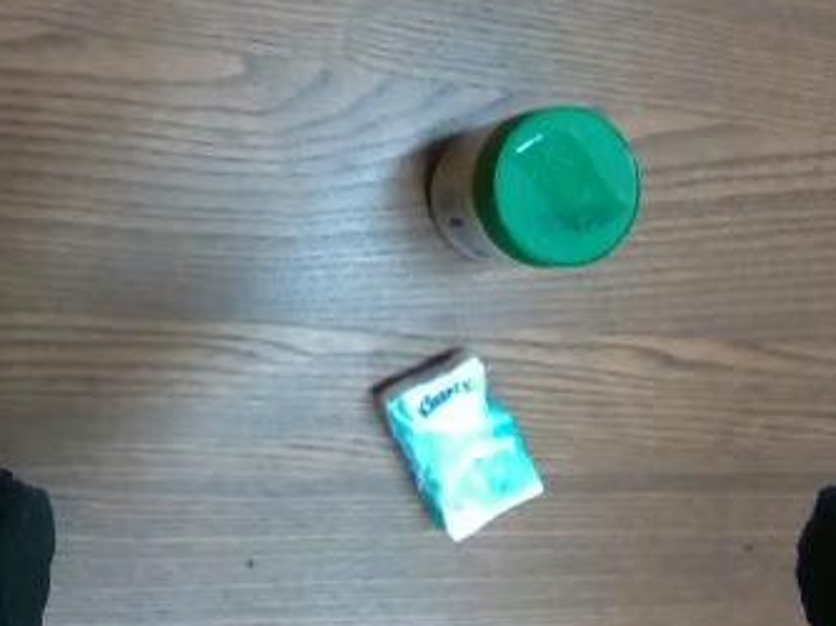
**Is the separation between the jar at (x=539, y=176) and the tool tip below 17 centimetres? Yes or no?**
no

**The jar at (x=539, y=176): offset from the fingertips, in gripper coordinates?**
right 4.9 centimetres, down 5.0 centimetres, forward 22.7 centimetres

